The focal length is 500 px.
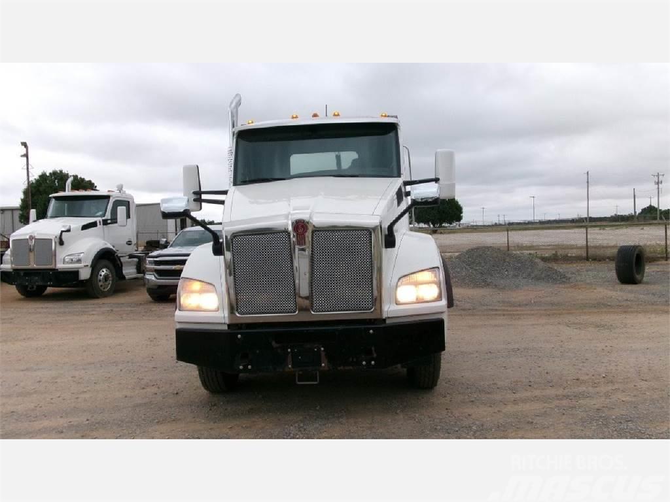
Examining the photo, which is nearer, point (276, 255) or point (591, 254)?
point (276, 255)

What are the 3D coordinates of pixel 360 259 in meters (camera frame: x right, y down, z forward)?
(0.21, 0.07, 4.17)

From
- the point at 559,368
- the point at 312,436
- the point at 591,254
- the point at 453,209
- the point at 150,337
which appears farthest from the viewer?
the point at 453,209

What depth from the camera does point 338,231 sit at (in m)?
4.14

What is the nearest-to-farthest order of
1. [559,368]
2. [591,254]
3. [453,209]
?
[559,368], [591,254], [453,209]

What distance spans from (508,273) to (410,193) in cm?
1006

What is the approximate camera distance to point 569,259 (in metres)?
20.2

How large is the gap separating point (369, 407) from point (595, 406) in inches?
81.5

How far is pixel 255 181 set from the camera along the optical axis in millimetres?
5605

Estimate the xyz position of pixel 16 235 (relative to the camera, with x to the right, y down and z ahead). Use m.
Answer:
(-8.20, -0.40, 12.93)

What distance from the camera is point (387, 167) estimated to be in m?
5.59

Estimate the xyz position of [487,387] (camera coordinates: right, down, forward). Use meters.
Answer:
(1.59, 1.43, 5.25)

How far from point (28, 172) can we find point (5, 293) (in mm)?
28322

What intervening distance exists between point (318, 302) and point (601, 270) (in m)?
15.5

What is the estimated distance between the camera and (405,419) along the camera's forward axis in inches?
174

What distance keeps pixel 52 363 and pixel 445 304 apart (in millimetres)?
5492

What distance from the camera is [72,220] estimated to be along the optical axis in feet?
44.3

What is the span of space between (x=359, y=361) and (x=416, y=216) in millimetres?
4011

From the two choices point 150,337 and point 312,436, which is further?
point 150,337

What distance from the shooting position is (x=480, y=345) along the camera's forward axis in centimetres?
723

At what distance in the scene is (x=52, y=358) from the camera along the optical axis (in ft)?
23.3

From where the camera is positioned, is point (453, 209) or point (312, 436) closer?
point (312, 436)

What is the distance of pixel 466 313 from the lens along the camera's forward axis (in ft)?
33.0
